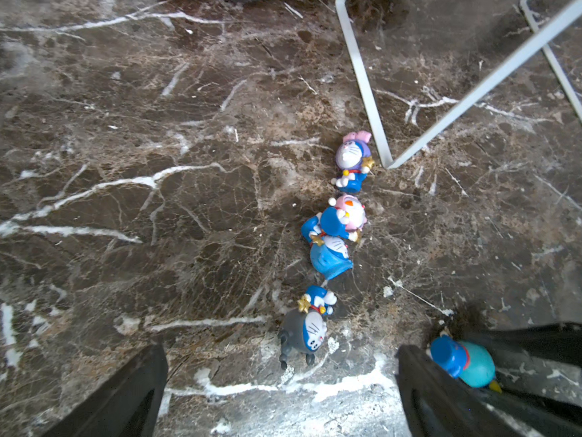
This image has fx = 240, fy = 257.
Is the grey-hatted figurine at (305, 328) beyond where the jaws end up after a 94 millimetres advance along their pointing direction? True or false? false
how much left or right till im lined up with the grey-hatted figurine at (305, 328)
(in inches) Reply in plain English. The lateral shift required before the jaws line up with the grey-hatted figurine at (305, 328) is 0.7 inches right.
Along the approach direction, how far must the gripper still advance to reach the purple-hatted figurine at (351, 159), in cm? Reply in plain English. The approach-axis offset between the TCP and the purple-hatted figurine at (351, 159) is 14.4 centimetres.
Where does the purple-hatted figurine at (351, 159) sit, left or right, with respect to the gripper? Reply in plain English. Aligning the TCP with the purple-hatted figurine at (351, 159) requires a shift to the right.
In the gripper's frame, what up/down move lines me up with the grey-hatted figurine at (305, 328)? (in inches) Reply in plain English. The up/down offset of the grey-hatted figurine at (305, 328) from the tool axis, in the gripper's frame, is 1.8 inches down.
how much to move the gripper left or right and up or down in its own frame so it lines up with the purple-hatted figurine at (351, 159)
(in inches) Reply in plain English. In the gripper's own frame, pointing the fingers straight at the purple-hatted figurine at (351, 159) calls for a shift of 2.4 inches right and 1.4 inches up.
